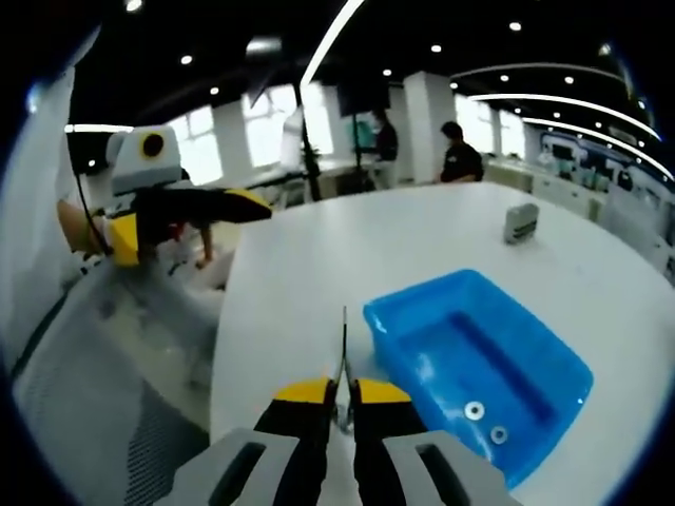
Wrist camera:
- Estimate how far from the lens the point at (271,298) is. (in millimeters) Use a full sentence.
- In camera coordinates, the point at (271,298) has a depth of 288 millimeters.
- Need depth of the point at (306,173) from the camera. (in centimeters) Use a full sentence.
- In this image, the depth of the point at (306,173) is roughly 74.7 centimeters.
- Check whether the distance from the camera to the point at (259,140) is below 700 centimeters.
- yep
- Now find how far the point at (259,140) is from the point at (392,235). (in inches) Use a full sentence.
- The real-world distance between the point at (392,235) and the point at (259,140) is approximately 147.9 inches.
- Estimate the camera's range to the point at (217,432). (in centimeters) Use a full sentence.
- Relative to the camera, the point at (217,432) sits at a depth of 12.9 centimeters.
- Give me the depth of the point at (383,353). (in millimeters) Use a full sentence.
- From where the picture was taken, the point at (383,353) is about 163 millimeters away.
